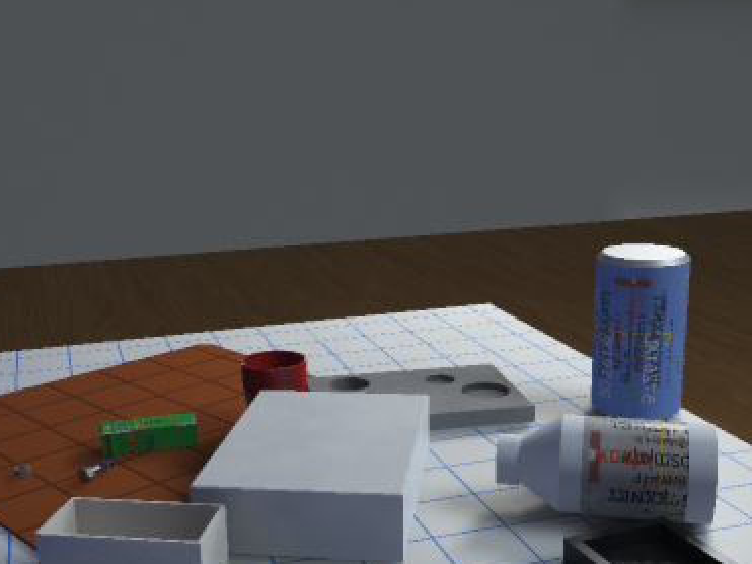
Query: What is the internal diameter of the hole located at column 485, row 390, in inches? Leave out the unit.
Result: 1.5
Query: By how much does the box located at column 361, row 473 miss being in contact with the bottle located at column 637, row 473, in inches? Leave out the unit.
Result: 1.8
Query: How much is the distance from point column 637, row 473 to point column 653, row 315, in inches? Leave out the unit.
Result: 7.3
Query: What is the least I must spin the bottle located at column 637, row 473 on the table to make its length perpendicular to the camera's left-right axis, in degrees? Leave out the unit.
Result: 77
